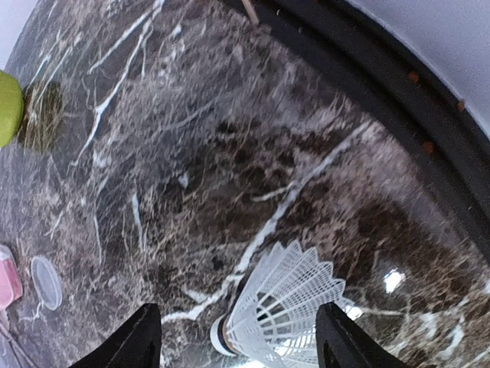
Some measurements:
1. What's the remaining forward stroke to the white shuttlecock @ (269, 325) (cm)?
3.1 cm
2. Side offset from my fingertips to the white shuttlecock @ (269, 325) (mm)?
right: 19 mm
